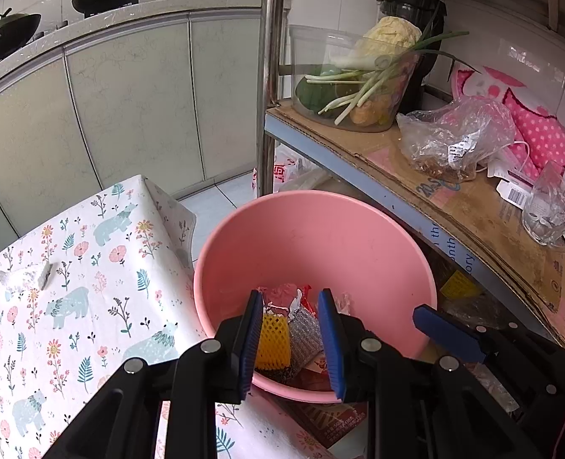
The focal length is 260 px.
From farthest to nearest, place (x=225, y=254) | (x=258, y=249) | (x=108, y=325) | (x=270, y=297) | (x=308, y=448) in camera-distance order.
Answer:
(x=270, y=297) → (x=258, y=249) → (x=225, y=254) → (x=108, y=325) → (x=308, y=448)

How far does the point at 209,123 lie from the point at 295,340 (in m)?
0.809

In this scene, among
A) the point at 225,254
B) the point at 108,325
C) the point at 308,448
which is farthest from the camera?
the point at 225,254

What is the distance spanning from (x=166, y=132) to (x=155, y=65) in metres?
0.244

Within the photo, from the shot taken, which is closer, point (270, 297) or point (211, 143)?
point (270, 297)

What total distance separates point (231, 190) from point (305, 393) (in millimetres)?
998

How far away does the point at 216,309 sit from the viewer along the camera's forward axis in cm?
22.1

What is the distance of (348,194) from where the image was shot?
0.514 m

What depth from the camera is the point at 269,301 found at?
345 millimetres

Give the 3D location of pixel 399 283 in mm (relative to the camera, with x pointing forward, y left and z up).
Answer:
(272, -133, -62)

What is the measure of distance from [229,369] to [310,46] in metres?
0.403

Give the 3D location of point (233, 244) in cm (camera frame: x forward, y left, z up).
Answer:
(27.1, 5.2, -1.6)

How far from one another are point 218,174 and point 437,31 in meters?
0.936

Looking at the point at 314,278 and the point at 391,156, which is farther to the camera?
the point at 314,278

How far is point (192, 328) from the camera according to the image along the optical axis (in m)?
0.183

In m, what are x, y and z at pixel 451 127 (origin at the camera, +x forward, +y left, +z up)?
(0.250, -0.204, 0.125)

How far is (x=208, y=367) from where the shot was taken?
0.226 ft

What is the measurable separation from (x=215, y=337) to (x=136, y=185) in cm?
29.1

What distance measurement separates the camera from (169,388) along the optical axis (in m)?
0.067

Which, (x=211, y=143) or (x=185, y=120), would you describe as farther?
(x=211, y=143)

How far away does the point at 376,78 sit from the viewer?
1.004 feet

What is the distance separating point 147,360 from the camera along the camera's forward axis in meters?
0.167

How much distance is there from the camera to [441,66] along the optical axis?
41.7 cm
